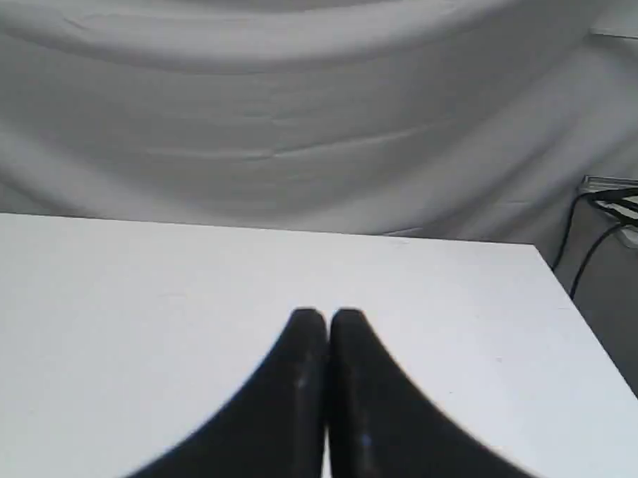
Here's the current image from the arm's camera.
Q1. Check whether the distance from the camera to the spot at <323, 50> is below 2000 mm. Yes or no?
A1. Yes

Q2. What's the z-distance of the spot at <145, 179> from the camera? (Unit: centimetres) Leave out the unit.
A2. 122.7

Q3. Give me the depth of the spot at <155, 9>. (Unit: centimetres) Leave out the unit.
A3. 105.5

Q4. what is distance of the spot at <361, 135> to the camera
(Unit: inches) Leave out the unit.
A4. 47.7

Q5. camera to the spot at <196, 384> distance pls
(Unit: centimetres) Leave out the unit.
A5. 46.8

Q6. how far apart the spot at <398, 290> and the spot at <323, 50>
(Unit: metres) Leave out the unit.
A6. 0.622

